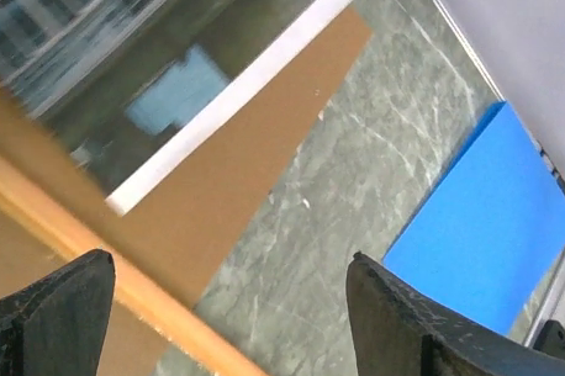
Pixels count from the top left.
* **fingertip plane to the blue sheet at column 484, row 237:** 8.3 in.
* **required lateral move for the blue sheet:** Right.
